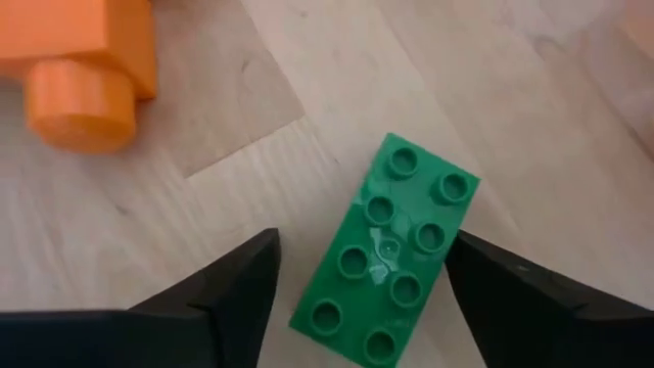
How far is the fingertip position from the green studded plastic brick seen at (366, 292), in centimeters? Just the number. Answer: 2.5
